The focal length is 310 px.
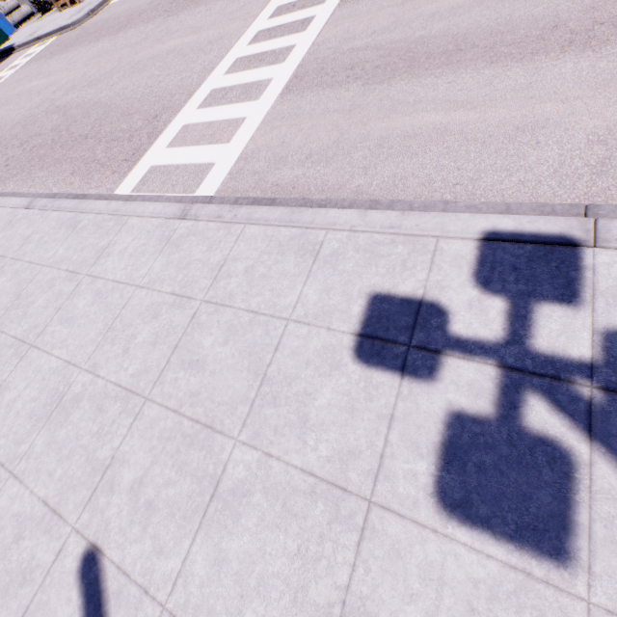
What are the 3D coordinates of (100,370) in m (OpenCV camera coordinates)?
(-2.54, 0.76, 3.78)

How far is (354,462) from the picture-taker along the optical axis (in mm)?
2416

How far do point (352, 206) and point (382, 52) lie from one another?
416 cm

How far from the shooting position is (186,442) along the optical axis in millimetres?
2947

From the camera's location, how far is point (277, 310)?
3377 millimetres

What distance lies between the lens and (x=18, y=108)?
13680mm

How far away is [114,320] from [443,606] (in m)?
4.45

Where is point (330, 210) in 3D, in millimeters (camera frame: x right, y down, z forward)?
(271, -1221, 3850)

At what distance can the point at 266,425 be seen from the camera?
2.78 metres

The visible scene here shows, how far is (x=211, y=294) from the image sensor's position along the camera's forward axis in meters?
3.82

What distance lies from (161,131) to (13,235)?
156 inches

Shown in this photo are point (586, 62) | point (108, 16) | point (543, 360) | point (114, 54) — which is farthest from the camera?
point (108, 16)

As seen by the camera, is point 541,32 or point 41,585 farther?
point 541,32

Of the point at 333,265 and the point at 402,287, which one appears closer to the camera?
the point at 402,287

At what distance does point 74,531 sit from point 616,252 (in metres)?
5.38

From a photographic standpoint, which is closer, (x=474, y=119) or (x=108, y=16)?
(x=474, y=119)

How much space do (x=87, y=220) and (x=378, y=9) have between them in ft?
25.5

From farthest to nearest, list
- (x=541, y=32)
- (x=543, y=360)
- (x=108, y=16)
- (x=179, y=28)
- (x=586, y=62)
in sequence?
(x=108, y=16) → (x=179, y=28) → (x=541, y=32) → (x=586, y=62) → (x=543, y=360)

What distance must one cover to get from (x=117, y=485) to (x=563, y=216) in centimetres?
510

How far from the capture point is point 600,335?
2.32 meters

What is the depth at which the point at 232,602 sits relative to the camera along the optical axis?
87.5 inches

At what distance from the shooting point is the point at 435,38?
221 inches

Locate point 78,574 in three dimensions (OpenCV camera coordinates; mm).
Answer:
(-1984, 2292, 2662)
